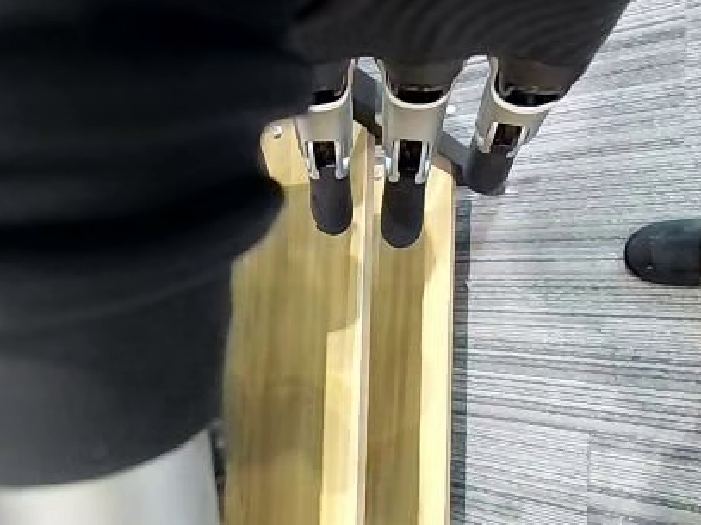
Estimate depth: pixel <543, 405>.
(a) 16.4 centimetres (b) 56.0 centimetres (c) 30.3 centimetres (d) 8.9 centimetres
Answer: (b)
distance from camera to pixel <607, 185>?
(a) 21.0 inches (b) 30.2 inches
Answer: (a)
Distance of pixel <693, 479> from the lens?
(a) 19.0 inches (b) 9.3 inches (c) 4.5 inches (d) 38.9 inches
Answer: (a)
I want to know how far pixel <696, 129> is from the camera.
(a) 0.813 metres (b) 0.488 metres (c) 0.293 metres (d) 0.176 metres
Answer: (b)
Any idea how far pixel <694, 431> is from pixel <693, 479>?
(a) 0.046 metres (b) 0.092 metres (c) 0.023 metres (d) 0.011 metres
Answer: (a)
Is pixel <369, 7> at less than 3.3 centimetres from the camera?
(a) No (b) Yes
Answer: (a)
